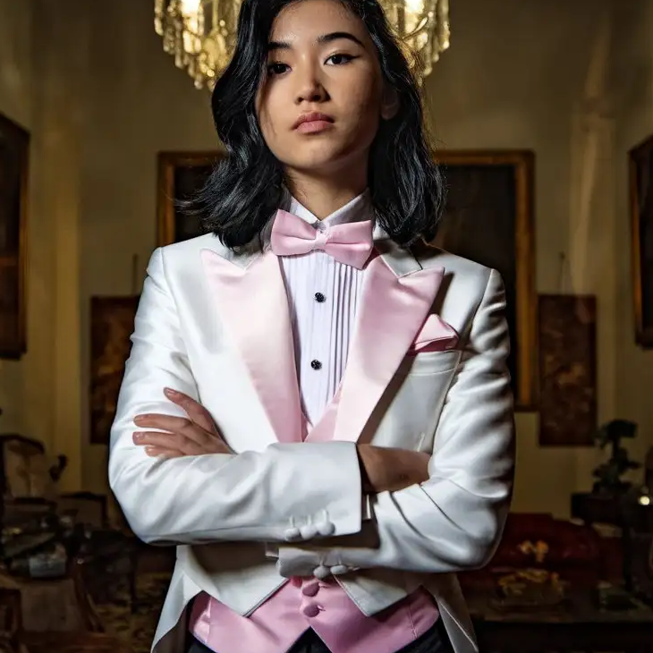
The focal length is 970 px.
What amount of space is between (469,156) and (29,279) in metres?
3.70

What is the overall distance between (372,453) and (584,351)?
23.3ft

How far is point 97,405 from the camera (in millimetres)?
8050

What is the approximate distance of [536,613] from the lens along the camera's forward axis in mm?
4224

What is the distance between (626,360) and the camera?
7.82 metres

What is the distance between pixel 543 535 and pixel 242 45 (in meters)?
4.89

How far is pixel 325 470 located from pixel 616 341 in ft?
23.9

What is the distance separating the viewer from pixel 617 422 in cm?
697

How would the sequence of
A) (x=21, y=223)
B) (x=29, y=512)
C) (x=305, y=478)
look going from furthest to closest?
1. (x=21, y=223)
2. (x=29, y=512)
3. (x=305, y=478)

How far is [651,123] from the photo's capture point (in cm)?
722

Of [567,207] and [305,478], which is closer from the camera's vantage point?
[305,478]

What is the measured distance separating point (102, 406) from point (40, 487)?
144 centimetres

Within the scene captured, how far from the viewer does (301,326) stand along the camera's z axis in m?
1.38

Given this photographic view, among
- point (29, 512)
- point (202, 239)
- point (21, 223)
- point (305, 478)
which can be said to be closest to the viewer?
point (305, 478)

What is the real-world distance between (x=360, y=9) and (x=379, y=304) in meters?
0.43

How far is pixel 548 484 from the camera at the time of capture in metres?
8.04

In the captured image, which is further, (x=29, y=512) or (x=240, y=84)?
(x=29, y=512)

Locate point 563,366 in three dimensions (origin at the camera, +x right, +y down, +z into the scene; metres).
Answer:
(1.95, 0.33, 8.01)

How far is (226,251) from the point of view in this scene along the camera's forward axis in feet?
4.65

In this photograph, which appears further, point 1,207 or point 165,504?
point 1,207

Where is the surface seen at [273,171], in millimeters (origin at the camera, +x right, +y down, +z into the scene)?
(-79, -229, 1427)

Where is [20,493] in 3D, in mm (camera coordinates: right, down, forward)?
(-2094, 1140, 6575)

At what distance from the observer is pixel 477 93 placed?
26.9 ft
